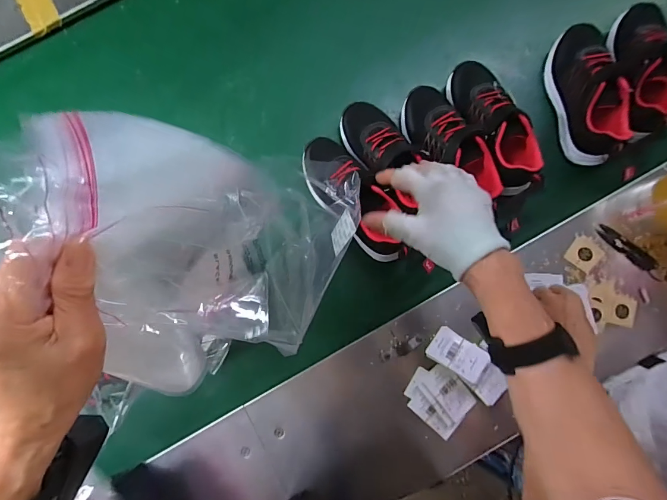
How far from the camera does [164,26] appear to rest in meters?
0.682

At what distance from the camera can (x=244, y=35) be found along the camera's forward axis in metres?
0.687

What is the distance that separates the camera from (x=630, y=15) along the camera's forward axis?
649 mm

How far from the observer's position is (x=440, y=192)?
36.2 cm

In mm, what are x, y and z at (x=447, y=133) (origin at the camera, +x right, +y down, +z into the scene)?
(179, -183, 589)

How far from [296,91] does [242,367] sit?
493 millimetres

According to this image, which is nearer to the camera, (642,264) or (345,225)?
(345,225)

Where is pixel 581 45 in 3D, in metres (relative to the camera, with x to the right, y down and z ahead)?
(0.407, -0.336, 0.626)

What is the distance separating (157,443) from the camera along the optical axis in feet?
1.872

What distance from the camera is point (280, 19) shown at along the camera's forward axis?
68.9 centimetres

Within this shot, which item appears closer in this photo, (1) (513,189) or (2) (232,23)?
(1) (513,189)

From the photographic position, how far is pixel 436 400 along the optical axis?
22.31 inches

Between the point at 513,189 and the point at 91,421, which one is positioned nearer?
the point at 91,421

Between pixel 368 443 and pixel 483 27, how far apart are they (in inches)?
31.11

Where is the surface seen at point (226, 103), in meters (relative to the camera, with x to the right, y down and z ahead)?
(-0.198, -0.268, 0.669)

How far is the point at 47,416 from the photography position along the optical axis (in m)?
0.198

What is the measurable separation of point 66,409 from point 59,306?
62mm

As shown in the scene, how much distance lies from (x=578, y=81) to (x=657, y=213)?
249mm

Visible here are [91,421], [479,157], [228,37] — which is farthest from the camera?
[228,37]

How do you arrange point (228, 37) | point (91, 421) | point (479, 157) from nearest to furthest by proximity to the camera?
point (91, 421), point (479, 157), point (228, 37)

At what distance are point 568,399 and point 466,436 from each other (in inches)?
15.97

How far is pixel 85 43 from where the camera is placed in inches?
26.57

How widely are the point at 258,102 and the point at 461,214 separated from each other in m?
0.471
